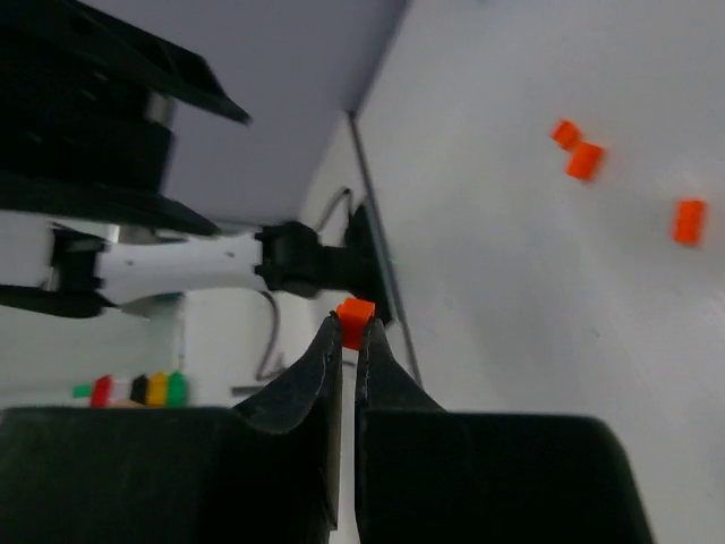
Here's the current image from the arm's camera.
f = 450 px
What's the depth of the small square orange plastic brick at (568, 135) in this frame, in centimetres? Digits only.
33.4

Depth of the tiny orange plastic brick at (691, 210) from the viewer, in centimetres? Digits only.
24.7

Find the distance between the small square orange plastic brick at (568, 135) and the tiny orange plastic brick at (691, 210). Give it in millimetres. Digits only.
115

